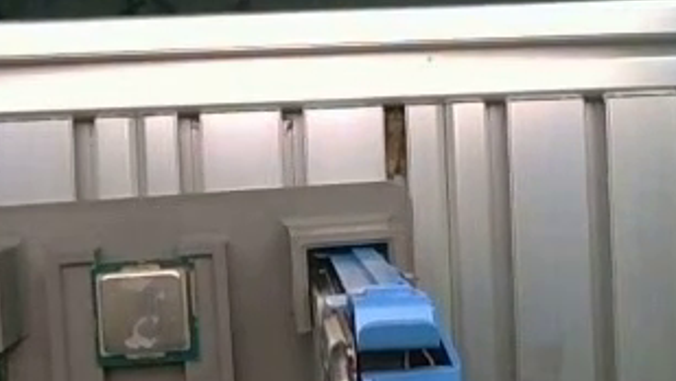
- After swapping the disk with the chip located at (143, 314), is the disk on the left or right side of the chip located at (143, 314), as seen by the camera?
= left
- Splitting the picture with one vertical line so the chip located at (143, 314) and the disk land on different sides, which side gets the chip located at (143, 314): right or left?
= left
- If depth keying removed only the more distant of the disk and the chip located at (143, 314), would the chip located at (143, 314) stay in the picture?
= no
